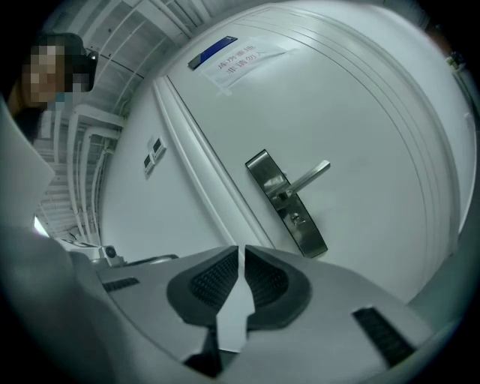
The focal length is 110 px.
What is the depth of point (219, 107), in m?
0.336
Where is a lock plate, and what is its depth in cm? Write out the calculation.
Pixel: (262, 167)
Opposite edges: (277, 211), (298, 197)
Span in pixels = √((298 − 277)² + (211 − 197)²) = 25 px
True span ≈ 6.5 cm
Distance from the camera = focal length × true span ÷ span in pixels = 110 × 6.5 ÷ 25 = 28.6 cm
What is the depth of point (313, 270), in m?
0.050
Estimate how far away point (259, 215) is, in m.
0.309
